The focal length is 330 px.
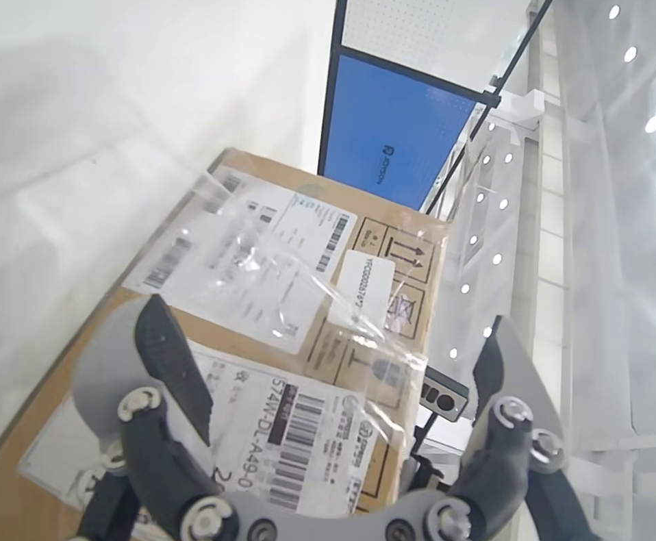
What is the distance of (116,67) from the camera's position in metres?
0.130

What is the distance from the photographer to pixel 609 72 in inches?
206.41

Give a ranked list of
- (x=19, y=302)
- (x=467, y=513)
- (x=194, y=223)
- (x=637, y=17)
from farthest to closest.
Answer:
(x=637, y=17), (x=194, y=223), (x=19, y=302), (x=467, y=513)

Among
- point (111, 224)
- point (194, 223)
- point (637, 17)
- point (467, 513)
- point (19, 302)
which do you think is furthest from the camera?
point (637, 17)

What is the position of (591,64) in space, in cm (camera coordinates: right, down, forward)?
(459.1, -362.4, 561.7)

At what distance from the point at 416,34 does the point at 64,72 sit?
2.344m

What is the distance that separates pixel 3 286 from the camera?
110mm

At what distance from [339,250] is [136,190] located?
10.7 centimetres

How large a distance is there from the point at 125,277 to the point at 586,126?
7.525 m

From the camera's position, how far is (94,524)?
0.064 meters

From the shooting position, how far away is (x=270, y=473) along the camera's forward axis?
12.8 cm

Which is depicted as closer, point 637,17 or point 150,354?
point 150,354

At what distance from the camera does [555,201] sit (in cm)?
565.8

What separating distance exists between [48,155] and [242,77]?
0.142 meters

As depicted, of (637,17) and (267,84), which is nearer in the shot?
(267,84)

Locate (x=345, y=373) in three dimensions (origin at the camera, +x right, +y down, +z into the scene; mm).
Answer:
(9, 50, 154)

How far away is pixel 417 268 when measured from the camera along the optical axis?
0.194 metres

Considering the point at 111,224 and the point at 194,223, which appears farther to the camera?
the point at 194,223

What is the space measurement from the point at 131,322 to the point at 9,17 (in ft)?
0.298

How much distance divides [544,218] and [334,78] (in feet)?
15.983

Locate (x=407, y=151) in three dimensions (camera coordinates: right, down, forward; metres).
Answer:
(0.601, -0.900, 2.573)

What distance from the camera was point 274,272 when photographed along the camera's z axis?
17.8 cm

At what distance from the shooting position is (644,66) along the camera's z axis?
15.095 ft
